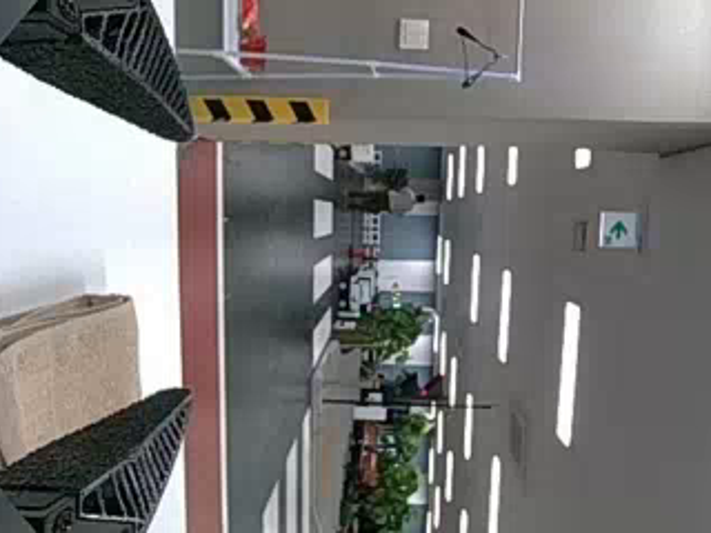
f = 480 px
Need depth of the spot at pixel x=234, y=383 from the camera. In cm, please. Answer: 360.8 centimetres
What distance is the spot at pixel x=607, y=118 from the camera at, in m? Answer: 1.992 metres
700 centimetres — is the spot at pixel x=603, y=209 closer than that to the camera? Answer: yep
